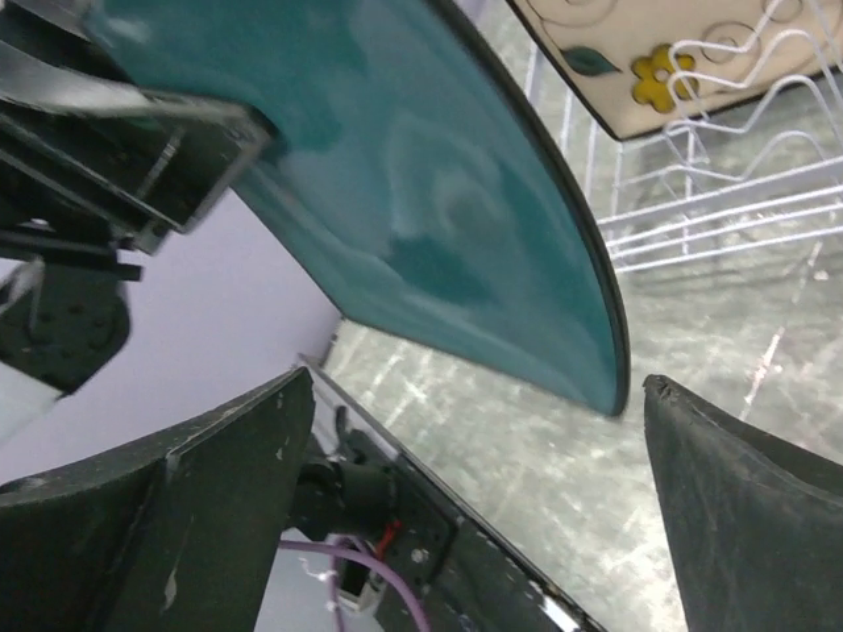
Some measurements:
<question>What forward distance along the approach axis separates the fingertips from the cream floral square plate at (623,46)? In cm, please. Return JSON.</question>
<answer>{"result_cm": 30.3}</answer>
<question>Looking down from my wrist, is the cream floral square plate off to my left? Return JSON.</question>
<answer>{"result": false}</answer>
